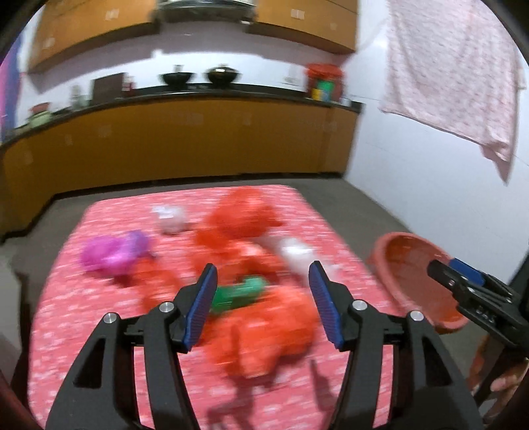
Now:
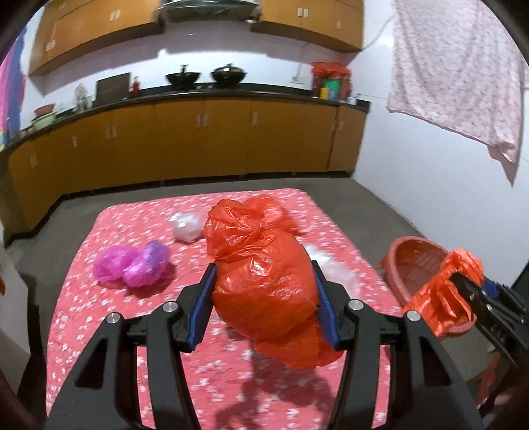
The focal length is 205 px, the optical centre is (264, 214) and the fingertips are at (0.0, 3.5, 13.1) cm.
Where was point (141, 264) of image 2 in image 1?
[125, 253]
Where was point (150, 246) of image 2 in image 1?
[134, 236]
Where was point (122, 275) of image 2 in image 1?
[106, 264]
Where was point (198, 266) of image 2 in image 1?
[182, 257]
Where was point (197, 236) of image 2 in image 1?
[182, 227]
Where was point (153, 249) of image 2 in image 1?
[137, 239]
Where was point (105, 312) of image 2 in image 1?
[88, 300]
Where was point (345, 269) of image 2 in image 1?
[329, 262]
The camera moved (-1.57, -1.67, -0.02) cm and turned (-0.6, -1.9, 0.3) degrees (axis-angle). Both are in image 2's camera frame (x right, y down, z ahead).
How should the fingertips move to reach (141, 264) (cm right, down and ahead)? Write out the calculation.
Match in image 1: (125, 253)
Lens distortion: too large to triangulate
Depth by eye ≈ 22.9 cm
Right of the camera ≈ -16.2 cm
Down from the camera ≈ 6.6 cm
Offset = (right, down, depth) - fingertips = (-16.2, 6.6, 22.9) - (0.0, 3.5, 13.1) = (-16.2, 3.1, 9.8) cm
Would the fingertips close on that exact spot? no
